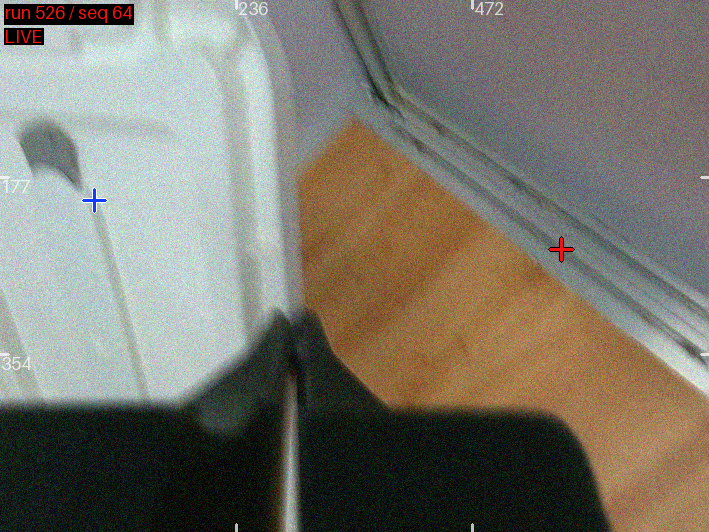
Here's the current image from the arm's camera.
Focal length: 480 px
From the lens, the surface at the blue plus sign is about 165 mm away.
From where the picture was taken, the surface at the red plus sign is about 476 mm away.
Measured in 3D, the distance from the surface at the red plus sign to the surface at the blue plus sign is 427 mm.
